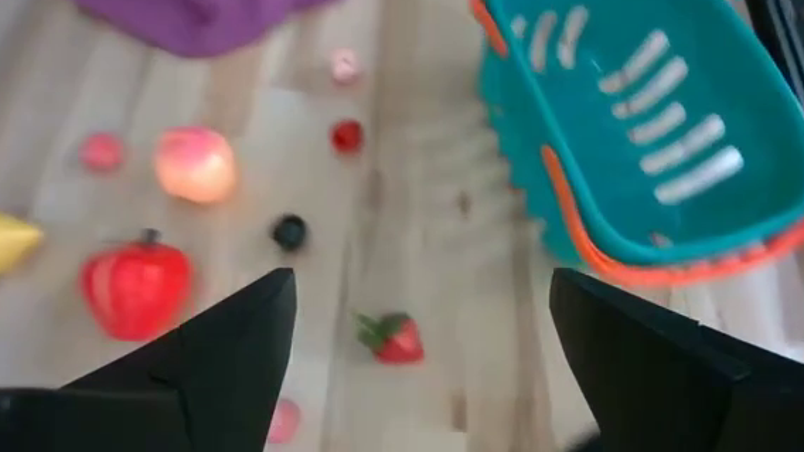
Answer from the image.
Would a 0.071 m slot accommodate the small strawberry at (389, 336) widthwise?
yes
Estimate how far from the lens the dark berry at (289, 231) is.
0.307 m
Estimate the real-world distance between the dark berry at (289, 231) and the small strawberry at (389, 336).
0.097 m
From where this photo was taken, how far away is the small strawberry at (389, 336)?
0.271 m
